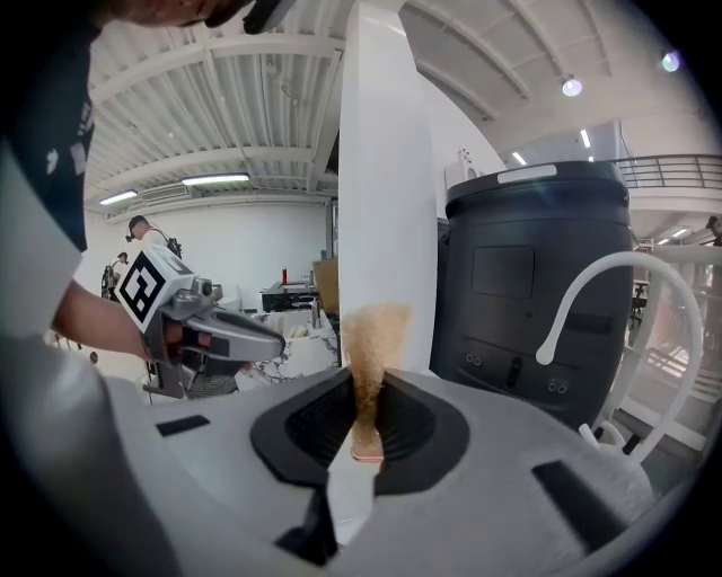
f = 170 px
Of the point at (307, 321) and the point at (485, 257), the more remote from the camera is the point at (307, 321).
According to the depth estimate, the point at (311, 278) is 189.5 centimeters from the camera.
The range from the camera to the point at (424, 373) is 43.8 centimeters.
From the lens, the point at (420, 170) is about 42.1 centimeters away.
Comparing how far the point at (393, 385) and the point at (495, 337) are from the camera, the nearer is the point at (393, 385).
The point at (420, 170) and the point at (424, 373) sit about 58.3 centimeters from each other.
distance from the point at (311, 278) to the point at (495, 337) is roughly 180.8 centimeters
